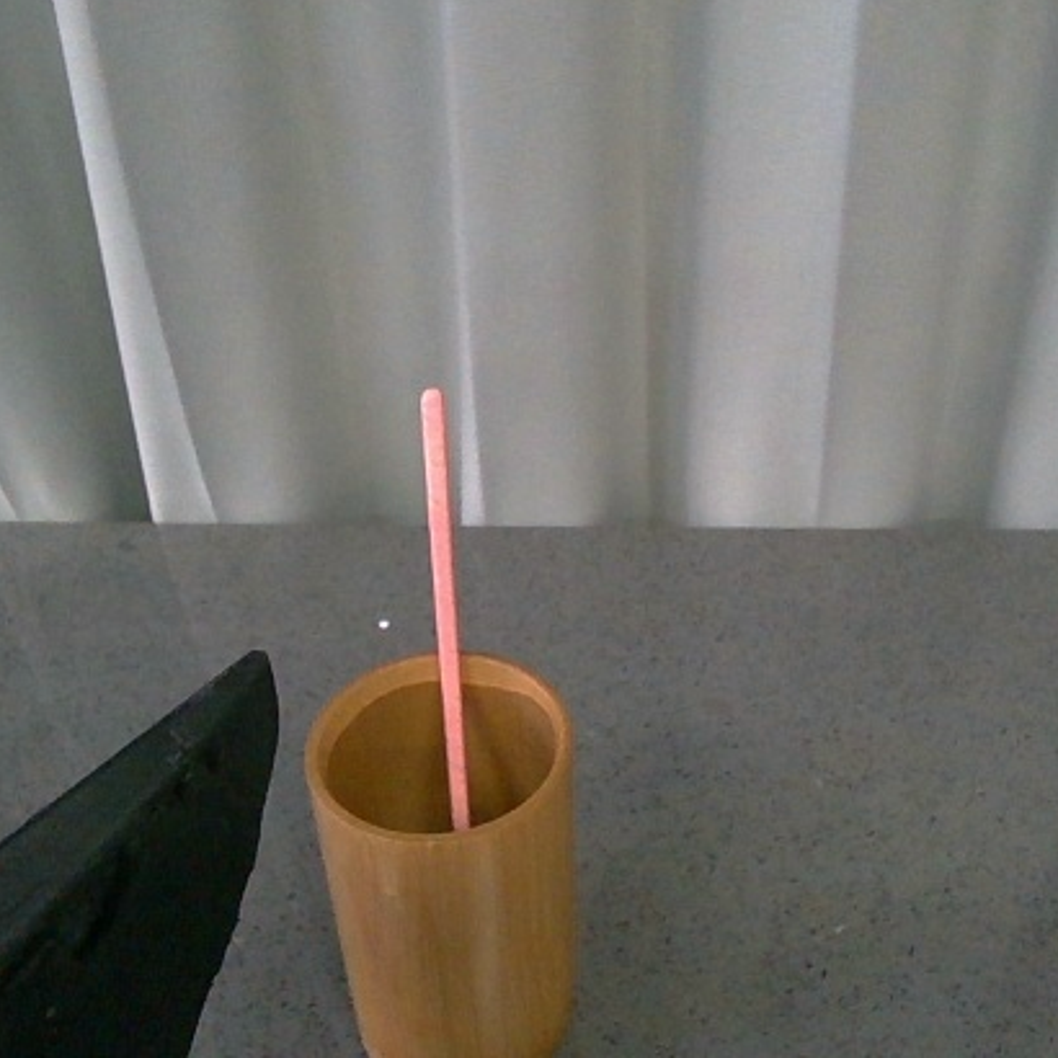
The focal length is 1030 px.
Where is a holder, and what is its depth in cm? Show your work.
Location: (445, 878)
Endpoints: (325, 858), (573, 853)
Apparent size = sqrt((573 - 325)^2 + (858 - 853)^2) = 248 px
True size ≈ 7.5 cm
Depth = focal length * true size / apparent size = 1030 * 7.5 / 248 = 31.1 cm
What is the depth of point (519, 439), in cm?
61.9
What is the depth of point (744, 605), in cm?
57.8
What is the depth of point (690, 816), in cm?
44.8
